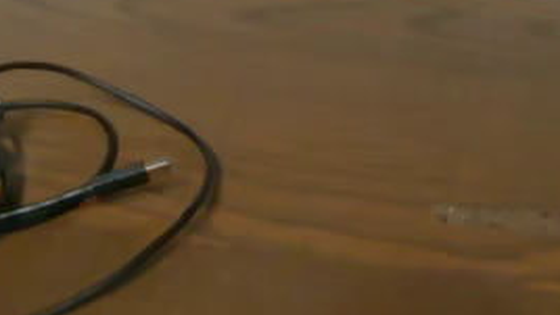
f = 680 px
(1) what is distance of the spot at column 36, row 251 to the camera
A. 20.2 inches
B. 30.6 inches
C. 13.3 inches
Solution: C
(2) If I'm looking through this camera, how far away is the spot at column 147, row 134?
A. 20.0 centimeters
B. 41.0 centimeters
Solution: B
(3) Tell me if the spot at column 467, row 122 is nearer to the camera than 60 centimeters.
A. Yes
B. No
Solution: A
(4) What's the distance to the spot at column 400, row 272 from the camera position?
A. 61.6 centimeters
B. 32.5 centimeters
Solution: B
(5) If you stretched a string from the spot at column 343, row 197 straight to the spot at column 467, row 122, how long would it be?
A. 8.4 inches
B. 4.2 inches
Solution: B
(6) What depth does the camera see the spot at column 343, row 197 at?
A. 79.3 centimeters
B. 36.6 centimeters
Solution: B
